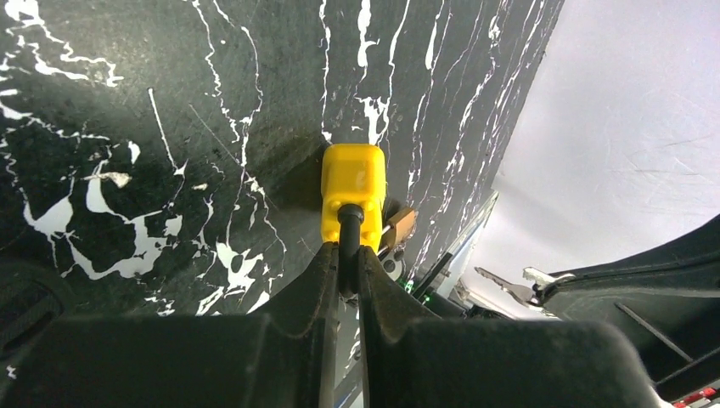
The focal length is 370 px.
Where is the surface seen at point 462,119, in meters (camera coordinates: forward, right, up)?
(0.322, 0.096, 0.077)

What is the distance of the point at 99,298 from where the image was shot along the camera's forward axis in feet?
0.360

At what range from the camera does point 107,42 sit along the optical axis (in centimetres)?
8.2

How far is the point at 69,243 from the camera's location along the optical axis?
0.095m

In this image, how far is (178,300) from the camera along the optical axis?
0.138 metres

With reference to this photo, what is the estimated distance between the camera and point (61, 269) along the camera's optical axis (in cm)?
9.6

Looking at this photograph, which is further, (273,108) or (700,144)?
(700,144)

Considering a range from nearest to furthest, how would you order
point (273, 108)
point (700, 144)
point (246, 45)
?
point (246, 45) < point (273, 108) < point (700, 144)

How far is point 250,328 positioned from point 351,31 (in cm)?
13.6

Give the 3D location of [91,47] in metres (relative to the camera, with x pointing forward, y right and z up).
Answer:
(0.080, -0.058, 0.035)

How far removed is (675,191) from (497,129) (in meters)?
0.285

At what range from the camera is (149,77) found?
9.3cm

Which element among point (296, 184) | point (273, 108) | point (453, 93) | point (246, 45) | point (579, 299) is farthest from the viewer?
point (453, 93)

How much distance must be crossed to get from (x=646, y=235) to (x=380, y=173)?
0.604 meters

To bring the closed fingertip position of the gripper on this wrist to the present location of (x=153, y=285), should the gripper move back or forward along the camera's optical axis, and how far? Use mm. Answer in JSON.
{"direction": "back", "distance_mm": 25}

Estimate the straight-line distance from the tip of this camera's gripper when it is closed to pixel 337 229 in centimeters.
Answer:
1.1

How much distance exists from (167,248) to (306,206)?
7.1 cm

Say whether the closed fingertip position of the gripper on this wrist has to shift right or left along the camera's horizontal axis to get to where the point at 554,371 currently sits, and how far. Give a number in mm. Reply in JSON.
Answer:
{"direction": "right", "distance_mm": 19}

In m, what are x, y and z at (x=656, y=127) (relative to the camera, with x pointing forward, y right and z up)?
(0.487, 0.408, 0.108)

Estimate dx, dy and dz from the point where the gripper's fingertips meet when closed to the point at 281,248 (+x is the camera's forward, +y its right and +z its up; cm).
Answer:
(3.0, -3.3, -0.2)

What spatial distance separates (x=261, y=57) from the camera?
0.388 ft

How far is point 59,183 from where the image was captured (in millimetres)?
87

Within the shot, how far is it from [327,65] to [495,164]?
1.566ft

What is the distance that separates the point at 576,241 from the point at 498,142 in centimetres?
28.0

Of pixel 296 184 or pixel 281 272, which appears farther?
pixel 281 272

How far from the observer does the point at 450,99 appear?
0.905 feet

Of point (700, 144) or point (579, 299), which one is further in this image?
point (700, 144)
